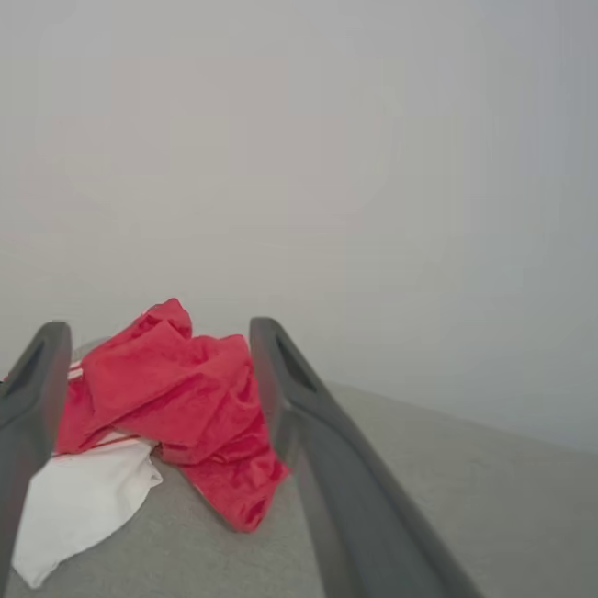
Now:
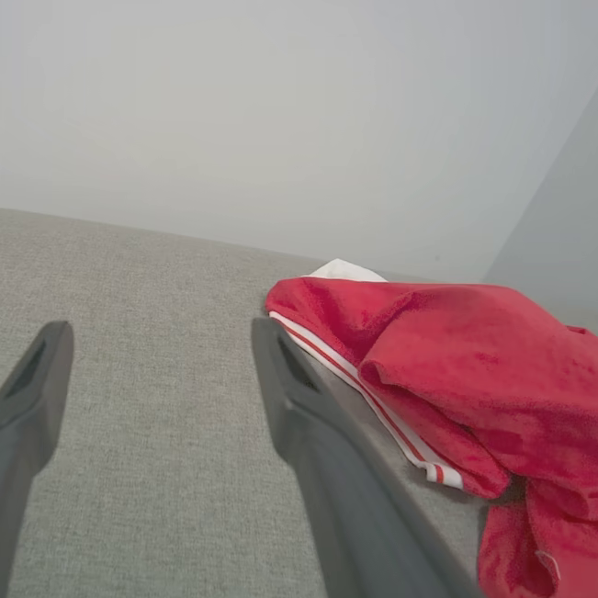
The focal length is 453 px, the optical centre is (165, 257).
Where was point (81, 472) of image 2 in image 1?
out of view
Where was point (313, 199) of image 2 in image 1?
[501, 360]
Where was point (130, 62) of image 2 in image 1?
[316, 216]
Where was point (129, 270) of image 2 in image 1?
hidden
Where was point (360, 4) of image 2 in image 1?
[572, 174]
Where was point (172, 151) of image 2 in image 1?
[347, 298]
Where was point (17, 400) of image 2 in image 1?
on the gripper
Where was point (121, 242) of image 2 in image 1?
hidden
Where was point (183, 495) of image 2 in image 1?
out of view
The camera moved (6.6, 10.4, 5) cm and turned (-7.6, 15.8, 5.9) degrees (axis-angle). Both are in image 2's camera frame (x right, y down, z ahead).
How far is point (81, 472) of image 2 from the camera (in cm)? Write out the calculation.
In image 1: out of view, so can't triangulate
Estimated depth ≈ 23.0 cm
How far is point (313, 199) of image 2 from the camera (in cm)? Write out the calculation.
In image 1: (501, 360)
Lens distortion: too large to triangulate
Estimated depth ≈ 69.3 cm
